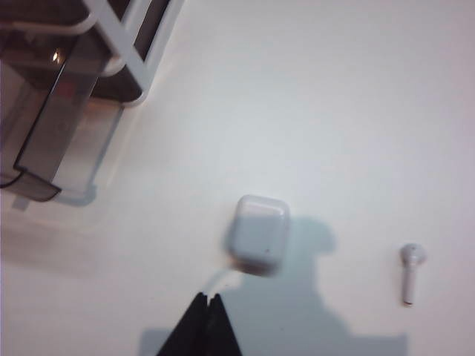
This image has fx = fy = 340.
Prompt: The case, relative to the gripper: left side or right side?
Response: Right.

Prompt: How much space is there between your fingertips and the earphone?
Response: 214 millimeters.

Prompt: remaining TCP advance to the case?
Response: 139 millimeters.

